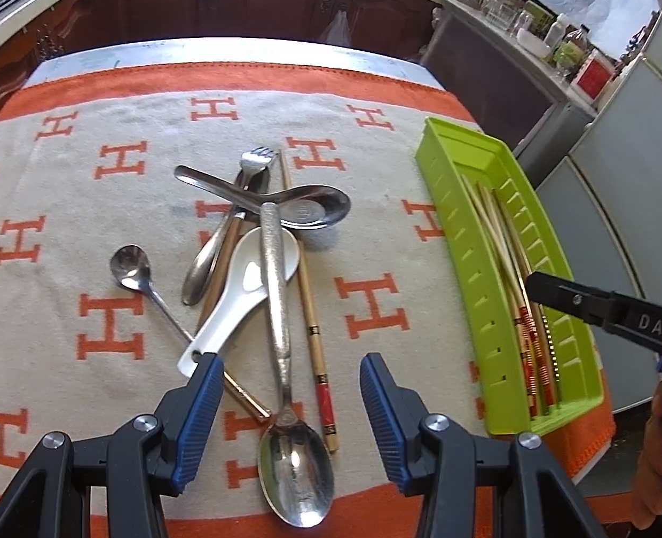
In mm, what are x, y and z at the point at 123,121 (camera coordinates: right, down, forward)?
(-198, -147, 250)

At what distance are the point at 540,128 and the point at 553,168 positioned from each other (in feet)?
0.415

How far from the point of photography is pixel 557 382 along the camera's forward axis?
9.32 inches

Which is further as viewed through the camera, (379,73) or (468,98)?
(468,98)

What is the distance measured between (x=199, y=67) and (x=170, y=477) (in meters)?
0.416

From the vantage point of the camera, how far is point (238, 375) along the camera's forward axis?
0.584 feet

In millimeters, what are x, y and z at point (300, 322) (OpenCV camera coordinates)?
(-19, 34, 207)

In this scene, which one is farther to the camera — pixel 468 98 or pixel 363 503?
pixel 468 98

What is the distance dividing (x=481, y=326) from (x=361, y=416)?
0.371ft

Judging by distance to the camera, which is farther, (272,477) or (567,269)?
(567,269)

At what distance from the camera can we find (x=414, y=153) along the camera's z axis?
0.336 meters

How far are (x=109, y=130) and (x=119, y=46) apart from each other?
0.806 ft

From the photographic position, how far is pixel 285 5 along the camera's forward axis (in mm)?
769

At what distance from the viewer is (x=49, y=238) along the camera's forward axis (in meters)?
0.176

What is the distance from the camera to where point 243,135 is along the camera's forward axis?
0.278m

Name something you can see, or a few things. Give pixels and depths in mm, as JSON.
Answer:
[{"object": "red-tipped chopstick", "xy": [313, 329], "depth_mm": 201}, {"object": "large steel spoon", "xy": [296, 468], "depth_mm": 145}, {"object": "small steel spoon", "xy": [131, 268], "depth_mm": 180}, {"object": "white ceramic spoon", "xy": [248, 281], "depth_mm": 202}, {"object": "steel soup spoon", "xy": [312, 209], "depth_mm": 238}, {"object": "fork", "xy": [256, 158], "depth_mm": 241}]

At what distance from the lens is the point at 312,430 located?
0.166 metres

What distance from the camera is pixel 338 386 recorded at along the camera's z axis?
192mm
